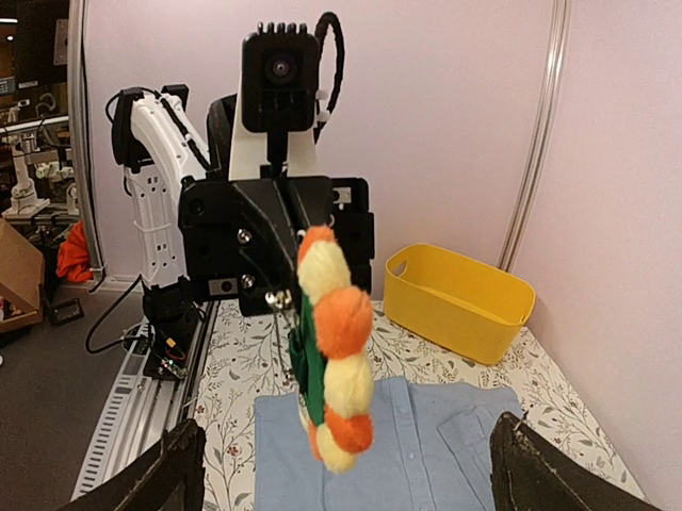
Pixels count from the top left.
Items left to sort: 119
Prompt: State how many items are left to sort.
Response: There are 119 items left to sort.

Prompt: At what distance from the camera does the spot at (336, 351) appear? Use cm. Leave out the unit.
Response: 7.6

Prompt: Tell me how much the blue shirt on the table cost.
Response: Can't tell from the photo.

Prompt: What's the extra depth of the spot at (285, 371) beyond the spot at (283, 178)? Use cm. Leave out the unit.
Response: 43.1

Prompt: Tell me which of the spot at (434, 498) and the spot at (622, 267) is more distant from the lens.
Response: spot at (622, 267)

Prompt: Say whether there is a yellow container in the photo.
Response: Yes, there is.

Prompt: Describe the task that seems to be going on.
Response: A robot arm seems to be holding a fluffy orange and cream item above a blue shirt laid on a table.

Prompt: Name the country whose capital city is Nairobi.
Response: Kenya

